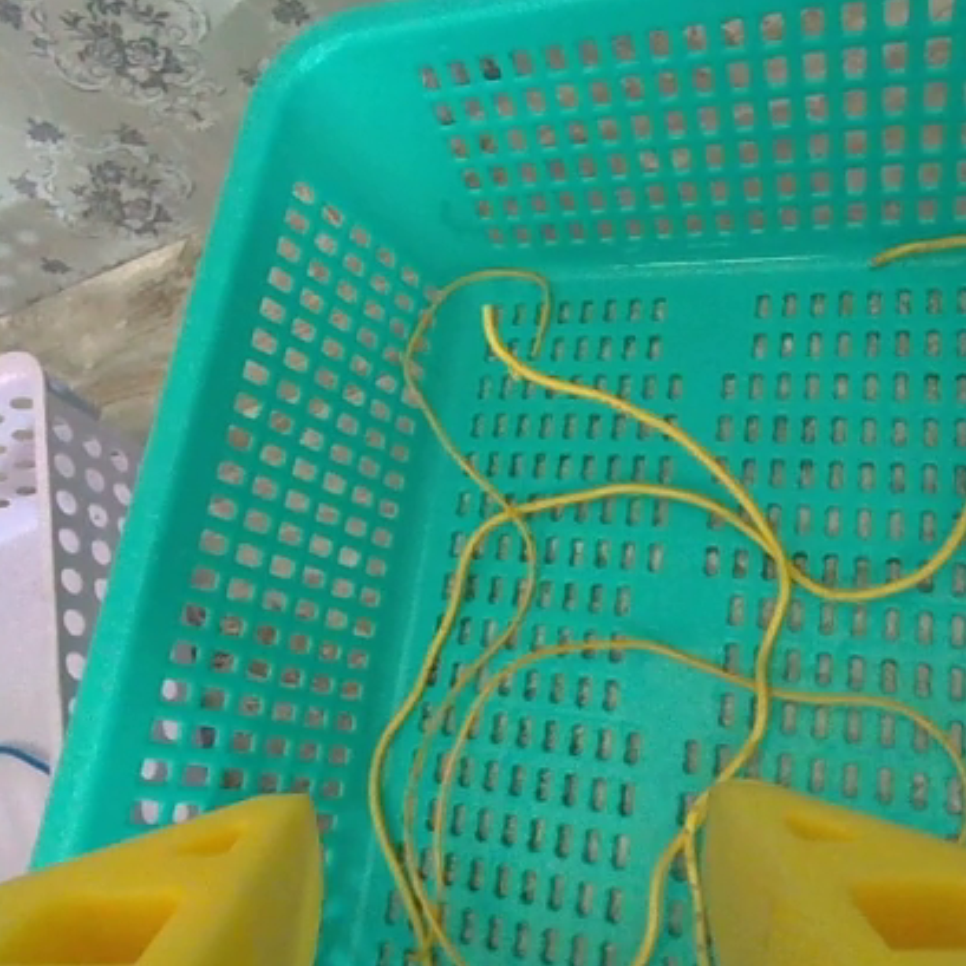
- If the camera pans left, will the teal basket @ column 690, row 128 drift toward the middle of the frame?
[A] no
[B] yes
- A
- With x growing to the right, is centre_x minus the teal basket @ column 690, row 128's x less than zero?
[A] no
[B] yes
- B
